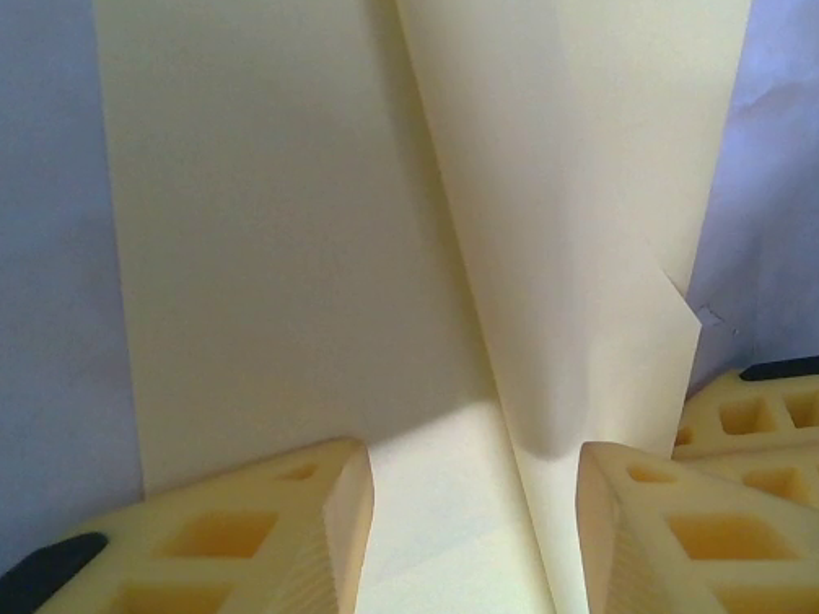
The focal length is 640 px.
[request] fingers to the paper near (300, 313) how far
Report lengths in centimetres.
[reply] about 3.6 cm
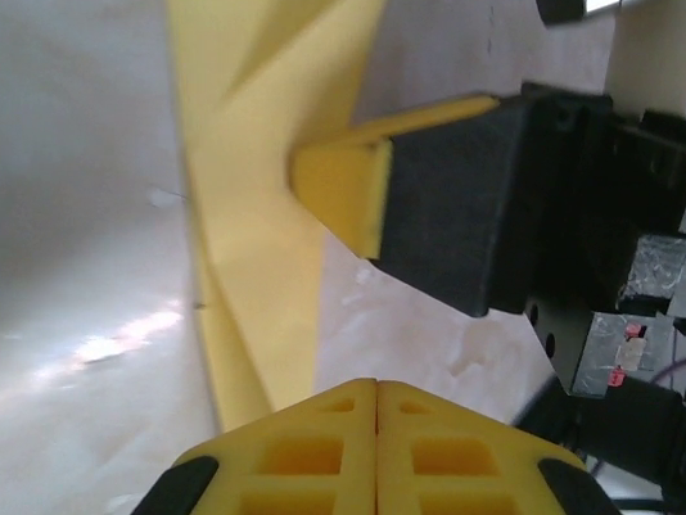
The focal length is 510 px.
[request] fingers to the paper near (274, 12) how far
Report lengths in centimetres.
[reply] about 11.1 cm
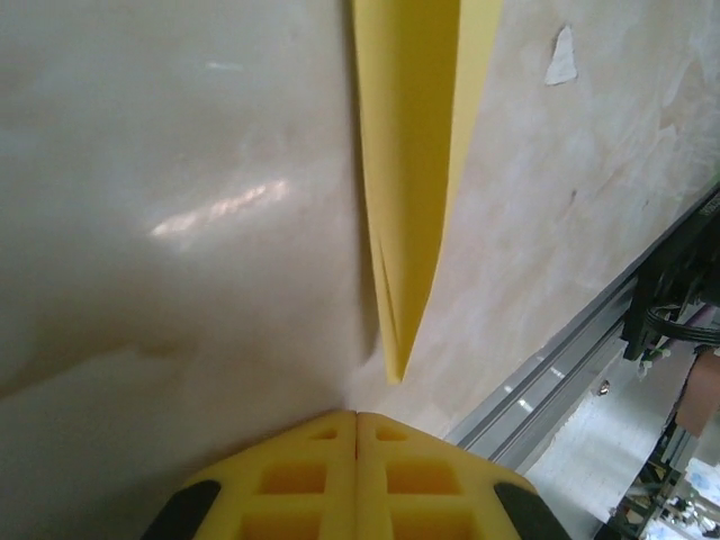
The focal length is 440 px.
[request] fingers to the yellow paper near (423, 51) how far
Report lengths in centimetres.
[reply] about 7.4 cm
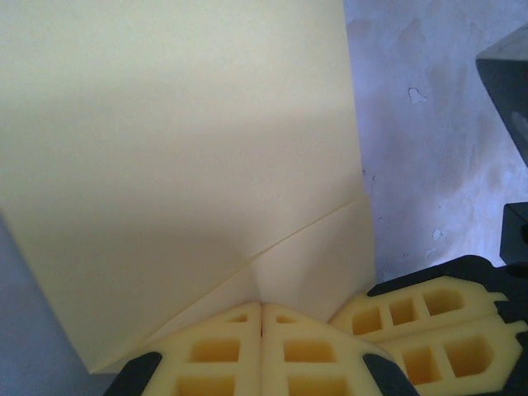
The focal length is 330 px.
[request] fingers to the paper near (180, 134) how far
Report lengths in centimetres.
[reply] about 5.6 cm
